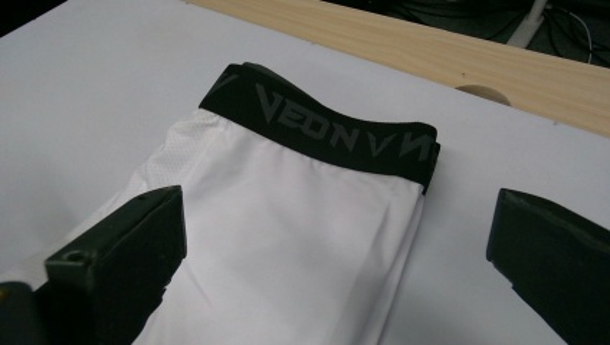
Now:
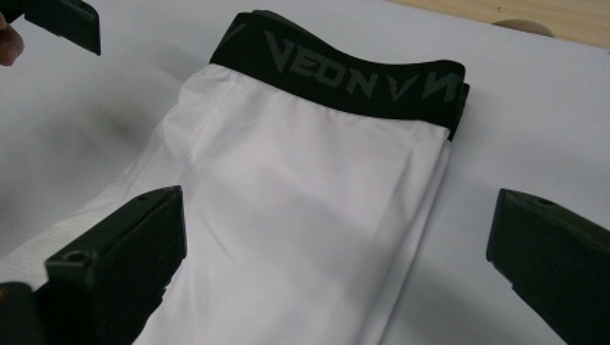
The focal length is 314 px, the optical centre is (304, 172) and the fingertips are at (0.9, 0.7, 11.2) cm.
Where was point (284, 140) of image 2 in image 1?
[268, 186]
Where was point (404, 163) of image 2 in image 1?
[383, 214]
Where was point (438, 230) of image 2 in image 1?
[414, 280]
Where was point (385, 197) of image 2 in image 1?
[365, 246]
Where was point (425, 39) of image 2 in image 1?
[400, 99]
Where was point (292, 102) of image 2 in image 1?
[278, 151]
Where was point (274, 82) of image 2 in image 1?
[261, 131]
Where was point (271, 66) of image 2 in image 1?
[259, 116]
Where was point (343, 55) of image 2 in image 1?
[328, 110]
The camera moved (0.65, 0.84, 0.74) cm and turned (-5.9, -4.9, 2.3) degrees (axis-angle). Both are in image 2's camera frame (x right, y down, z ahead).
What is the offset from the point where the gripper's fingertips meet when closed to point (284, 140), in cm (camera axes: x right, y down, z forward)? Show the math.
In image 1: (268, 186)
Lens distortion: small
Corrected for the turn = (268, 186) rotated by (5.9, 4.9, -2.3) degrees = (295, 155)
Parallax in y = 155 - 140 = 15 px
Pixels from centre = 155 - 172 = -17 px
Depth = (focal length * move down - pixels from centre * move ahead) / parallax = (314 * 0.84 - (-17) * 0.74) / 15 = (263.76 - (-12.58)) / 15 = 276.34 / 15 = 18.4 cm
Right of the camera = (x - centre x) * depth / focal length = (284 - 304) * 18.4 / 314 = -1.2 cm
Down from the camera = (y - centre y) * depth / focal length = (140 - 172) * 18.4 / 314 = -1.9 cm
Offset = (right, down, depth) - fingertips = (-1.2, -1.9, 18.4) - (0.9, 0.7, 11.2) = (-2.1, -2.6, 7.2) cm
Would closing now pinch that exact spot? no
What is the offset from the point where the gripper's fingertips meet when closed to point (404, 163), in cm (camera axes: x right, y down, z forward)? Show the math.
In image 1: (383, 214)
Lens distortion: small, but the parallax is too slight for a reliable depth
Estimated depth ~ 15.8 cm
Right of the camera = (x - centre x) * depth / focal length = (404 - 304) * 15.8 / 314 = 5.0 cm
Down from the camera = (y - centre y) * depth / focal length = (163 - 172) * 15.8 / 314 = -0.5 cm
Offset = (right, down, depth) - fingertips = (5.0, -0.5, 15.8) - (0.9, 0.7, 11.2) = (4.1, -1.2, 4.6) cm
Would closing now pinch that exact spot? no
